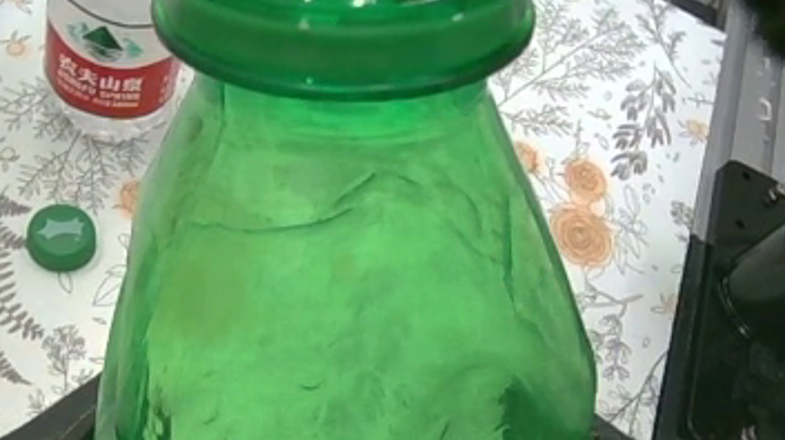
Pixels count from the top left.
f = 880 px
[request] Destination is the green bottle at (350, 381). Moving the green cap at (58, 227) there: closer to the camera or farther from the camera?
[reply] closer
[request] From what you can see, is the green cap at (58, 227) too wide to fit between fingers opened to 70 mm? Write 1 for yes and 0 for no.
[reply] 0
[request] For the green cap at (58, 227) to end up at the green bottle at (350, 381), does it shift right or left?
[reply] right
[request] The green bottle at (350, 381) doesn't move. Which direction in the frame, up or down, does the green cap at (58, 227) have to travel to reach it?
[reply] down
